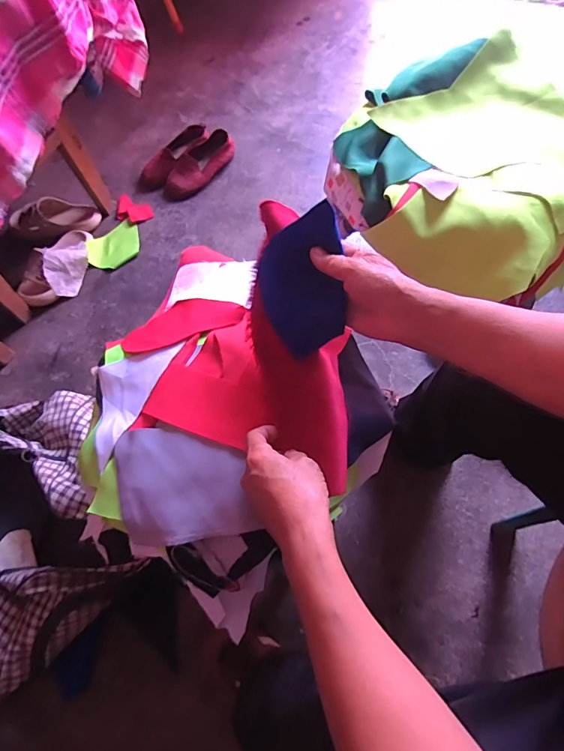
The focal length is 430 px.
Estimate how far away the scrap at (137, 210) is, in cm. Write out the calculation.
Endpoints: (115, 213), (154, 214)
Actual size ≈ 9.4 cm
Size in the image = √((154 − 115)² + (214 − 213)²) = 39 px
Distance = focal length × actual size ÷ size in the image = 430 × 9.4 ÷ 39 = 103.6 cm
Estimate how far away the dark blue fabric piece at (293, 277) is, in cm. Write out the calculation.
Endpoints: (289, 224), (318, 350)
Actual size ≈ 12.6 cm
Size in the image = √((318 − 289)² + (350 − 224)²) = 129 px
Distance = focal length × actual size ÷ size in the image = 430 × 12.6 ÷ 129 = 42.0 cm
